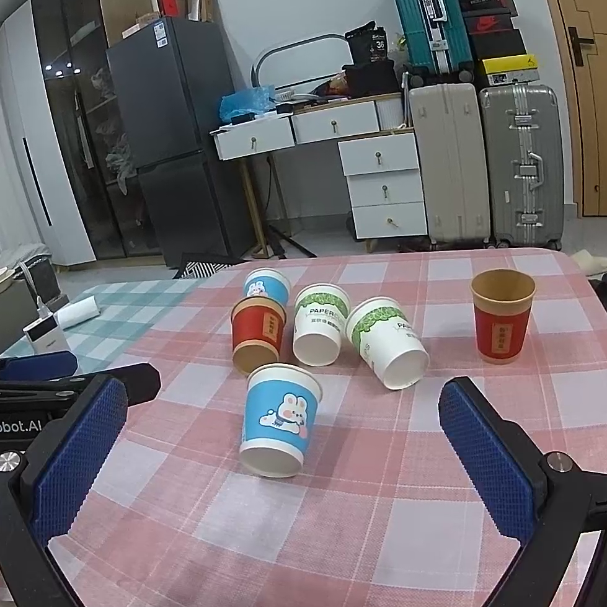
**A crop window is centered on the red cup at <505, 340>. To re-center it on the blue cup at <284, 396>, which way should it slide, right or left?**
Left

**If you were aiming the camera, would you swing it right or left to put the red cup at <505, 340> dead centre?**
Right

